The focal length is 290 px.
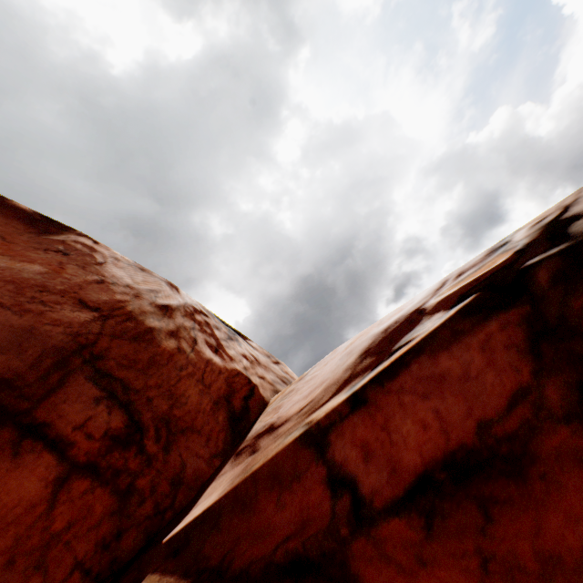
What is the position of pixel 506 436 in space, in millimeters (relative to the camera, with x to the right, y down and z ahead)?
(1930, 1302, 2611)

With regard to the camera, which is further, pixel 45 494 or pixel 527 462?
pixel 45 494

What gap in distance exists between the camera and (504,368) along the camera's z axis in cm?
294

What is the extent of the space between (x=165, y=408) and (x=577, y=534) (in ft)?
18.6

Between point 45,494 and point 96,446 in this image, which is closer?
point 45,494

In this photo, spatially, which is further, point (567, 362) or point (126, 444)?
point (126, 444)

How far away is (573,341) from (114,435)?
20.0ft

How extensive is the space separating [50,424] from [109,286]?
123 inches

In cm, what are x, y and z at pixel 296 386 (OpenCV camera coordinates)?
(12, 222, 680)

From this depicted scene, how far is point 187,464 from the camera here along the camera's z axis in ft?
16.9

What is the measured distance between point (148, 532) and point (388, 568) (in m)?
3.81

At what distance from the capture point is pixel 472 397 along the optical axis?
9.63ft

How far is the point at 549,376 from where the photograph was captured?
2.70 metres

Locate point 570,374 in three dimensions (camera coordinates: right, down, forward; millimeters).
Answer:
(2520, 752, 2631)

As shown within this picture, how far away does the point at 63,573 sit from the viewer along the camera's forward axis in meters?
3.80

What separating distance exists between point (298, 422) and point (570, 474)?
320 cm

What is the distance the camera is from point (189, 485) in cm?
496

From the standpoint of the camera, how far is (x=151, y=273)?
7996 millimetres

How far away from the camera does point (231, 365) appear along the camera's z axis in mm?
7418

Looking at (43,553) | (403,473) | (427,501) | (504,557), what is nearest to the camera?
(504,557)

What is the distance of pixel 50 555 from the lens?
3.77 metres

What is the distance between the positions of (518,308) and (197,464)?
5526 mm

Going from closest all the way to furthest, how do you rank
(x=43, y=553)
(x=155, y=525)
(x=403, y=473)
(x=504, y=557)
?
(x=504, y=557) < (x=403, y=473) < (x=43, y=553) < (x=155, y=525)
